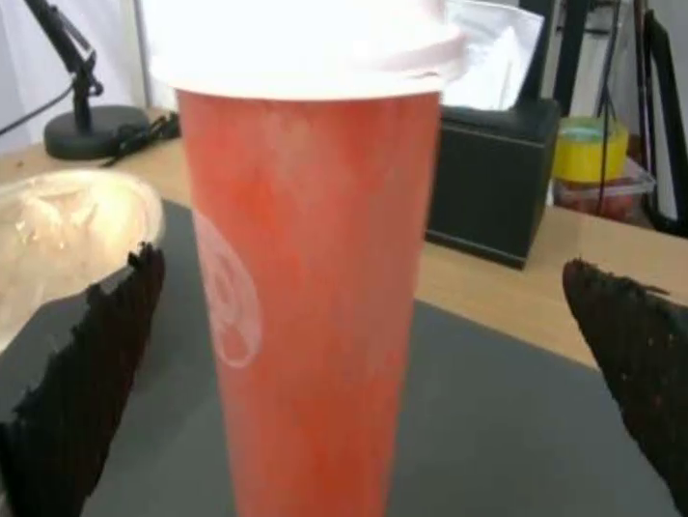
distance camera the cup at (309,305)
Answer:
Somewhere near 12 centimetres.
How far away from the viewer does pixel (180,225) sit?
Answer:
Roughly 48 centimetres from the viewpoint.
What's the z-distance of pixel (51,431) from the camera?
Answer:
Pixel (51,431) sits about 7 centimetres away.
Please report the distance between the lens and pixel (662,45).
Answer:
Looks like 176 centimetres.
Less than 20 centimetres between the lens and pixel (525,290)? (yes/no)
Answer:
No.
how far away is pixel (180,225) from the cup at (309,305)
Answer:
Around 39 centimetres.
